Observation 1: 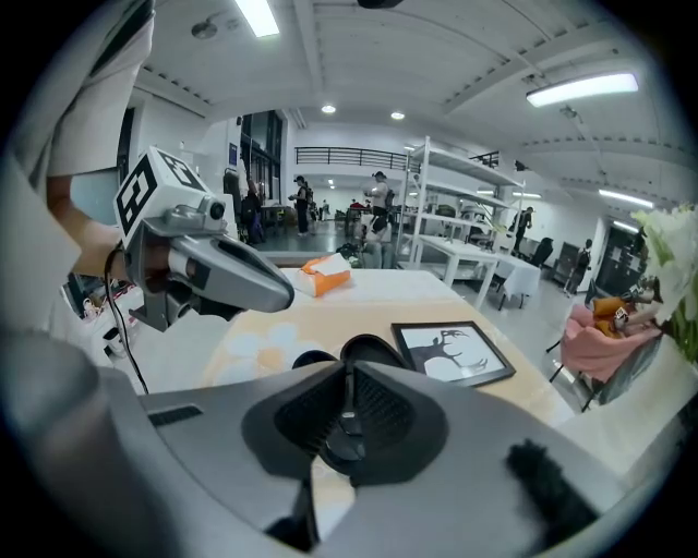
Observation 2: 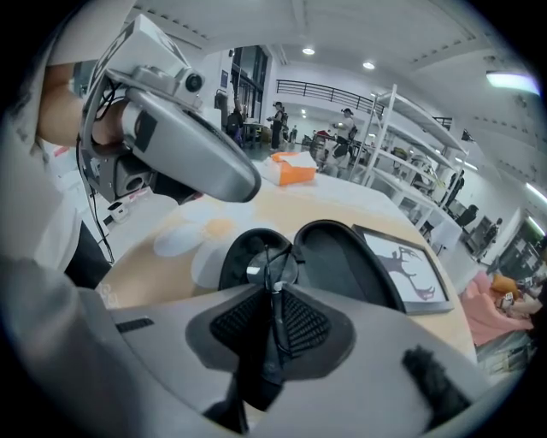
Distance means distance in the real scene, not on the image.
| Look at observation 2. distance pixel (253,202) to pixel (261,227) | 79 mm |
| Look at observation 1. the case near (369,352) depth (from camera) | 239 mm |
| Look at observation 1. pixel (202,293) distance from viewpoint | 102 mm |
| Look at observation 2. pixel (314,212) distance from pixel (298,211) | 36 mm |
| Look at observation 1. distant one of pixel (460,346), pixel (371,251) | Pixel (371,251) |
